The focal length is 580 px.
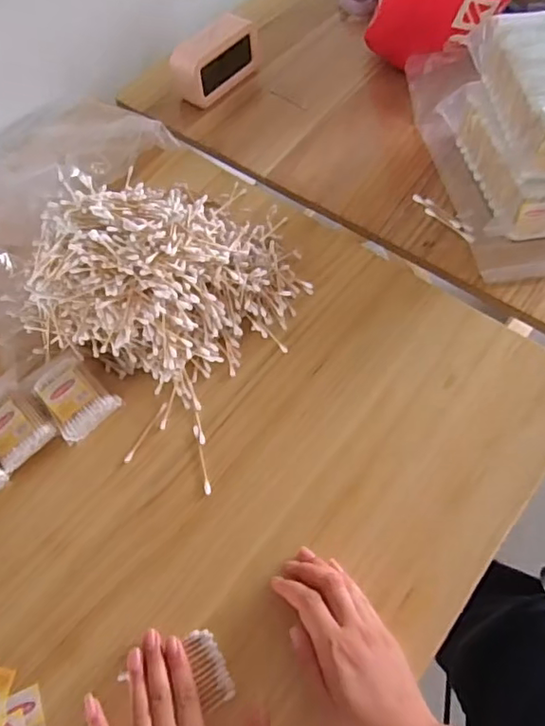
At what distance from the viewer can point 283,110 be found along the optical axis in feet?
2.751

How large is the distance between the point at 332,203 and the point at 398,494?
0.382m

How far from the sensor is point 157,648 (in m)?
0.487

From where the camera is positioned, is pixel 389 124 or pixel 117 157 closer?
pixel 117 157

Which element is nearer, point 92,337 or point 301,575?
point 301,575

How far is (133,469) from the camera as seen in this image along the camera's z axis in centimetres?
57.2

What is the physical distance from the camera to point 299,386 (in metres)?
0.600

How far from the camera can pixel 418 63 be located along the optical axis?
2.688 feet

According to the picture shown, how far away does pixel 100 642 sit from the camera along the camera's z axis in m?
0.507

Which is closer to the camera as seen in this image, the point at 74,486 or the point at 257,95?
the point at 74,486

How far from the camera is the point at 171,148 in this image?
773 mm

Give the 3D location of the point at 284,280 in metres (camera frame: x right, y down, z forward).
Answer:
(0.013, -0.093, 0.648)

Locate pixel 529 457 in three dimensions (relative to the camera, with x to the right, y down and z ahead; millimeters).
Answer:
(238, 87, 546)

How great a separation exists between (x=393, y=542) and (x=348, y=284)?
281 millimetres

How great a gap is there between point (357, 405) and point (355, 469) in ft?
0.212

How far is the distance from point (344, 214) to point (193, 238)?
0.239 metres

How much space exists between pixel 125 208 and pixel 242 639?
402 millimetres

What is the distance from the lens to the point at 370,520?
0.533 metres

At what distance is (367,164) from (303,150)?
0.293 ft

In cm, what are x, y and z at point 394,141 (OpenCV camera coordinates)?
(16.7, -30.5, 78.8)

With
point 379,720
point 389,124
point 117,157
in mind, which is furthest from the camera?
point 389,124

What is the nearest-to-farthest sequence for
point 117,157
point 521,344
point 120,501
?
point 120,501 < point 521,344 < point 117,157

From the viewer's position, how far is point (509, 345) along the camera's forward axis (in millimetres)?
615
